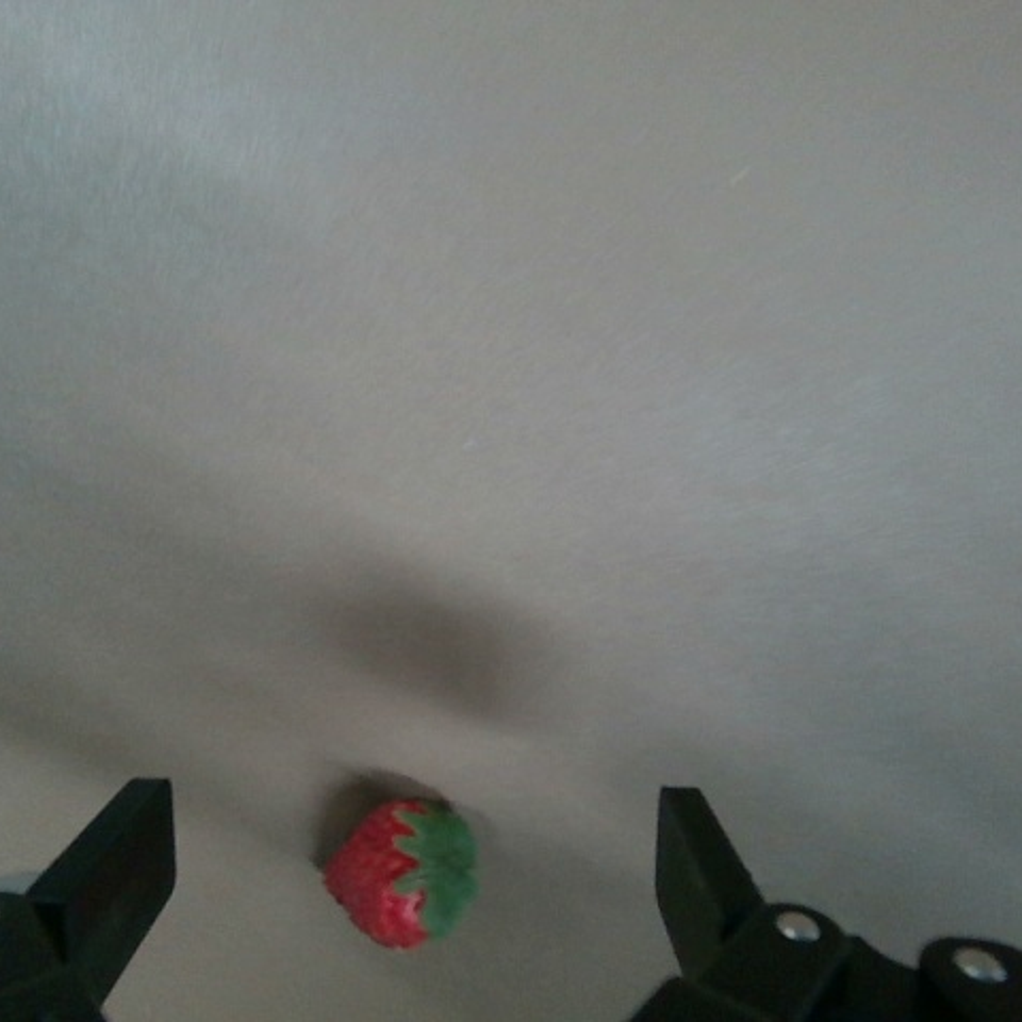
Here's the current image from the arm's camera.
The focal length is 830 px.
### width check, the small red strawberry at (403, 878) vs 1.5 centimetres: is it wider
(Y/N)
Y

